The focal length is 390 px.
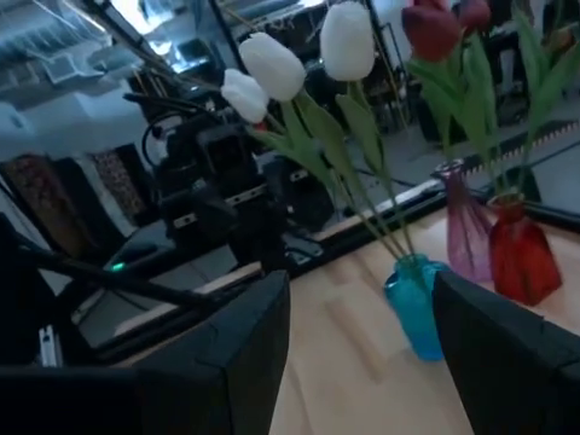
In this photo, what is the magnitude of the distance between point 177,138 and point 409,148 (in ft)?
15.926

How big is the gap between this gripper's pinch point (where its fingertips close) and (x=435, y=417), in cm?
27.7

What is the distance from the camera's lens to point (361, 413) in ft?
1.170

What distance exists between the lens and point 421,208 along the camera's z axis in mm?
714

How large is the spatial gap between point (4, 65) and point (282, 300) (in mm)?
5729

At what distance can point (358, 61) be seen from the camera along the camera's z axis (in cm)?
24.8

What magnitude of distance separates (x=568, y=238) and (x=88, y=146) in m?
5.419

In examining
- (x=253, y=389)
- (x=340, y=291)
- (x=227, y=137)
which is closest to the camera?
(x=253, y=389)

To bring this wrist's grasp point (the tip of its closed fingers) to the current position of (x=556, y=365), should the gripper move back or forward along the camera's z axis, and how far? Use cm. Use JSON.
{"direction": "back", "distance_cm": 5.2}

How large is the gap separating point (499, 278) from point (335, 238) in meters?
0.378

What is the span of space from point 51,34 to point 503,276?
5521mm

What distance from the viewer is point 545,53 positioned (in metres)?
0.317

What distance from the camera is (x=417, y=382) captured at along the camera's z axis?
361 millimetres

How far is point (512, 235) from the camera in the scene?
1.235 feet

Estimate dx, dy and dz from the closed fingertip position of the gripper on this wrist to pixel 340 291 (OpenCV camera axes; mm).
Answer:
(55, 93, 480)

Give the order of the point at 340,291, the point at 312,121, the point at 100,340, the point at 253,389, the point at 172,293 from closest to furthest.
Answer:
the point at 253,389
the point at 312,121
the point at 340,291
the point at 172,293
the point at 100,340

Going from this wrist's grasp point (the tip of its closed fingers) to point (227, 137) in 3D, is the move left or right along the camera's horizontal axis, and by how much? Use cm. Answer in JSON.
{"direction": "left", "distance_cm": 9.6}

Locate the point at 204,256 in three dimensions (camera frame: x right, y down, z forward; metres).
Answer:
(-0.229, 0.107, 1.100)

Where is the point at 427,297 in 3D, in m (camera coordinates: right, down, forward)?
(0.129, 0.075, 0.358)

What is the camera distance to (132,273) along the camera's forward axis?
105.1 cm

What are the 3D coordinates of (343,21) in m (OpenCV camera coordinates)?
(0.033, -0.120, 0.239)

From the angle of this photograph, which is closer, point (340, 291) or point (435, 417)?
point (435, 417)

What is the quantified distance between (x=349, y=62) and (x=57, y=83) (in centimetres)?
549.6

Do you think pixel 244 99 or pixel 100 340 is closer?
pixel 244 99

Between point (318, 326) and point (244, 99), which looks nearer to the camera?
point (244, 99)

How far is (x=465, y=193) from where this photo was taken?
0.443 meters

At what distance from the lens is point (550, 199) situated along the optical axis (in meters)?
2.274
